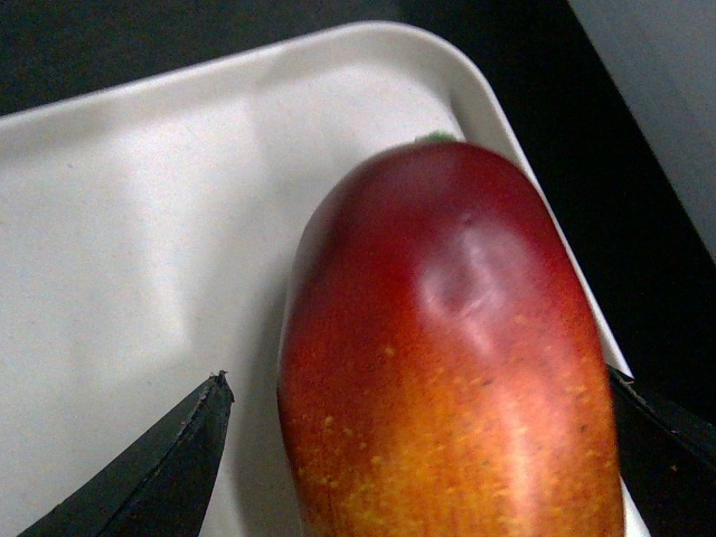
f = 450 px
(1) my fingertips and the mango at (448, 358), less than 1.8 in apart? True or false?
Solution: true
